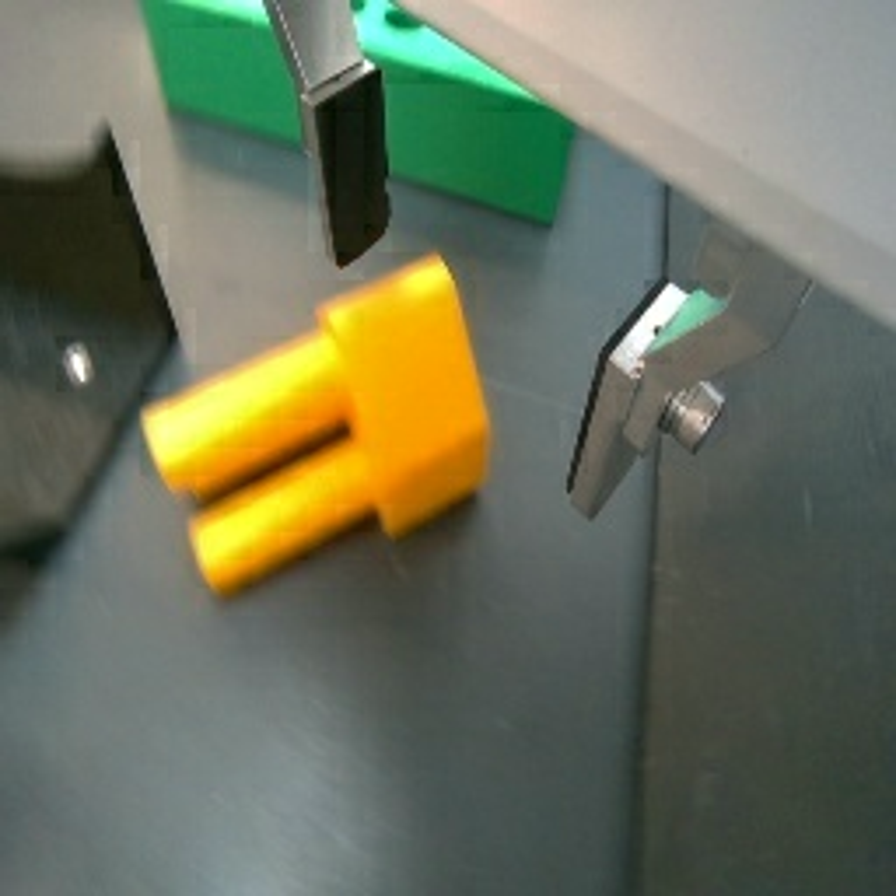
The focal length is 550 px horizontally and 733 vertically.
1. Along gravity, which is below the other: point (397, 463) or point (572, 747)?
Point (572, 747) is lower.
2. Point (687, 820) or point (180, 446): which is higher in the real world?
Point (180, 446) is higher.
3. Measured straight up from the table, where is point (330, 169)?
Its height is 83 mm.
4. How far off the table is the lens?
The camera is at 182 mm.
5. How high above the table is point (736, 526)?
Its height is 30 mm.
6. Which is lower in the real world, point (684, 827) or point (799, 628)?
It's point (684, 827).
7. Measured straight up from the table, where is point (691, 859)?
It's 19 mm up.
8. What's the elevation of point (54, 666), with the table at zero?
It's 0 mm up.
